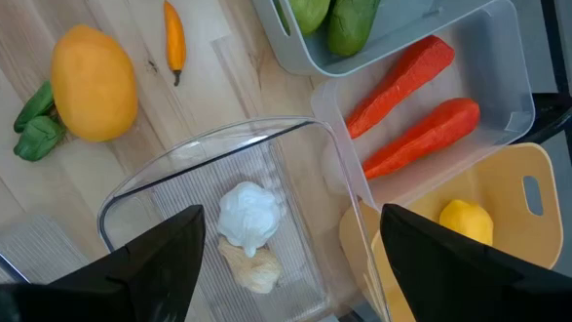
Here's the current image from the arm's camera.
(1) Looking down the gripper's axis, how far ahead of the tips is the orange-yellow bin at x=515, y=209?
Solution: Approximately 20.7 centimeters.
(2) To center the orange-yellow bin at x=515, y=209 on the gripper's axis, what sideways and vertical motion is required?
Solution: 26.0 centimeters right and 10.8 centimeters down.
